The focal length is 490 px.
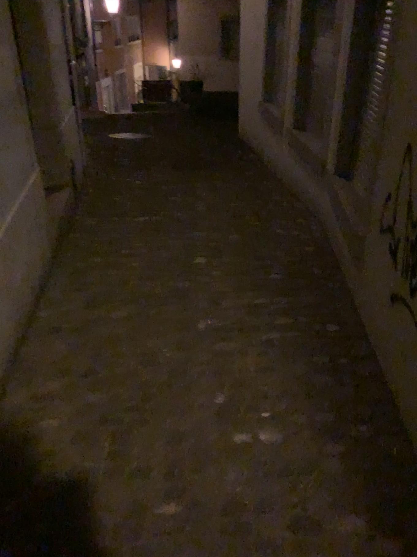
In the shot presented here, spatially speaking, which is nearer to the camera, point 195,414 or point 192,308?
point 195,414

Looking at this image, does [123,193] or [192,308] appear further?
[123,193]

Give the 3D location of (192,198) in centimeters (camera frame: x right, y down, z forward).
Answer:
(-15, -78, 471)

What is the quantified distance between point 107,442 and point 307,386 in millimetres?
844

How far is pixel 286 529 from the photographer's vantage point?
4.78ft

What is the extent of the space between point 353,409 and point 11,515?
1.26 metres

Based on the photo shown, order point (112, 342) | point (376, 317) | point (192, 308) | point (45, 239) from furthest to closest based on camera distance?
point (45, 239), point (192, 308), point (112, 342), point (376, 317)

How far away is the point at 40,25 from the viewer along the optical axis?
373 cm

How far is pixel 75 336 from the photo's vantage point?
2.45 m

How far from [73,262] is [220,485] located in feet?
6.84

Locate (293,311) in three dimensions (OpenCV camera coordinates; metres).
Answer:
(0.46, 0.18, 2.66)

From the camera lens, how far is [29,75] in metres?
3.62

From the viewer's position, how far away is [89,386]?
209cm

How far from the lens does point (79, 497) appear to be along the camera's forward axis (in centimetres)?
157

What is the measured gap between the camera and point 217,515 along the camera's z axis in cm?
152

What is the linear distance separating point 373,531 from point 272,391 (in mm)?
698

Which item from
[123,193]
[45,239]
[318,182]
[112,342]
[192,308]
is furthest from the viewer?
[123,193]

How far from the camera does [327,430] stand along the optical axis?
1.82m

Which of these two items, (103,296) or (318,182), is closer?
(103,296)

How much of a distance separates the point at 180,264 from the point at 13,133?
1297 mm

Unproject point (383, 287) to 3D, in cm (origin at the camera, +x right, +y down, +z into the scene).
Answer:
(76, 4, 213)

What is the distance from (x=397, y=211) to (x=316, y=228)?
67.5 inches

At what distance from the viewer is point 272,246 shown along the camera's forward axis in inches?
139
